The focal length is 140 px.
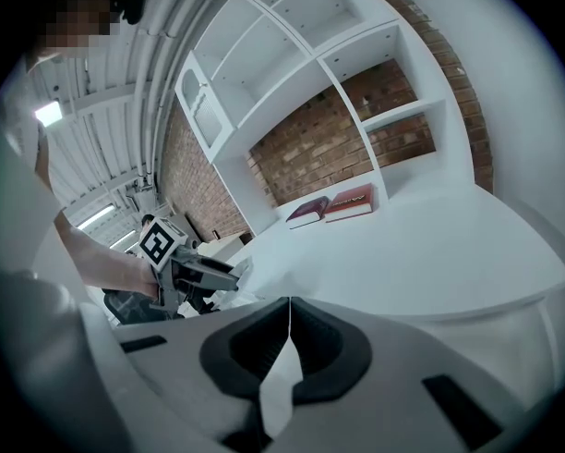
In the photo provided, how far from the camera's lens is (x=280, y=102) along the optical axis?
1.502ft

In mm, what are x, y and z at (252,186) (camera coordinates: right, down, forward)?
(-197, -263, 891)

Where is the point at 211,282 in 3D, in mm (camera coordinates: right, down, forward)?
(-121, 95, 217)

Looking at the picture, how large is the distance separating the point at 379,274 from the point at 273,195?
35.53 inches

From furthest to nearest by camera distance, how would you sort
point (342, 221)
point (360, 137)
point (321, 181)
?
point (321, 181) → point (360, 137) → point (342, 221)

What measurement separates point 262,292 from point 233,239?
3.691ft

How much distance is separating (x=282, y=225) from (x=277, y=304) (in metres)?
0.69

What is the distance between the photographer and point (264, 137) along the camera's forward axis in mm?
804

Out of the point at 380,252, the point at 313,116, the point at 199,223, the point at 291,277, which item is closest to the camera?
the point at 380,252

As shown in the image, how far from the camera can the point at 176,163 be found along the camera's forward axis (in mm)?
1624

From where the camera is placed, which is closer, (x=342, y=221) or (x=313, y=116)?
(x=342, y=221)

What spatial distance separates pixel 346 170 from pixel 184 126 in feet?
5.54

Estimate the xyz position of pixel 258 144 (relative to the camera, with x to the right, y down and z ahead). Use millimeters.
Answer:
(-160, -544, 854)

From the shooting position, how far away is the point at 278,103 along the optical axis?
0.46m

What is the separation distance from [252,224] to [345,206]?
0.57 m

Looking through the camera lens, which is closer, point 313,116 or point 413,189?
point 413,189

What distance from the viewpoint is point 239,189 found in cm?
82.0

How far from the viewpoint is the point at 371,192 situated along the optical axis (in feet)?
1.49

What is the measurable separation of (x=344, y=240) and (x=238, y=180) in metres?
0.72

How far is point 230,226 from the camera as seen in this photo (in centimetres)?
161.0

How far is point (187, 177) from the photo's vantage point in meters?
1.63

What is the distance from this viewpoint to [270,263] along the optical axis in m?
0.44

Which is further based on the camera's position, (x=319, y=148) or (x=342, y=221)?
(x=319, y=148)
